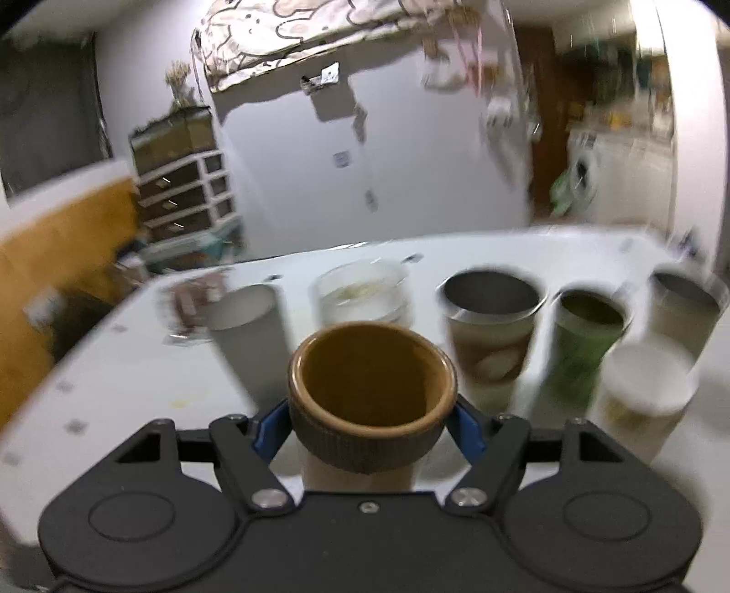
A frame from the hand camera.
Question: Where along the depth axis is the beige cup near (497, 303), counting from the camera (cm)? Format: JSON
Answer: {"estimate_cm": 26.9}

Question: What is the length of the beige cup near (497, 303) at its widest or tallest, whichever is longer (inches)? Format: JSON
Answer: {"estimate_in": 4.0}

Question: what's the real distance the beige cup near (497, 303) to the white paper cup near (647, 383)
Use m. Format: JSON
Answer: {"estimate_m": 0.147}

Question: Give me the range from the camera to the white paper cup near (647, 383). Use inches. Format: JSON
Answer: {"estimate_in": 5.5}

